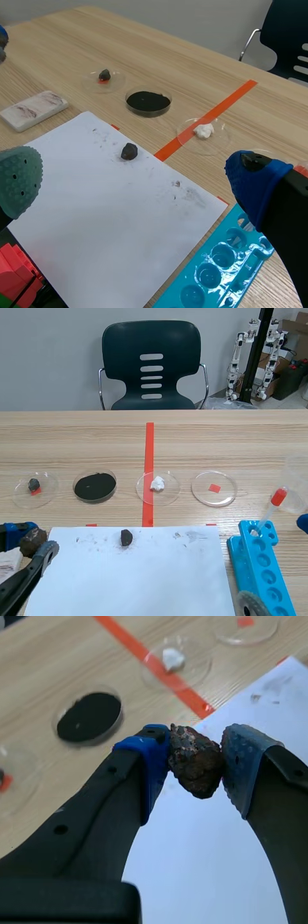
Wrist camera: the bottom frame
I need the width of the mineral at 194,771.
1.0 inches.

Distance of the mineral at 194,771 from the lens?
5.3 inches.

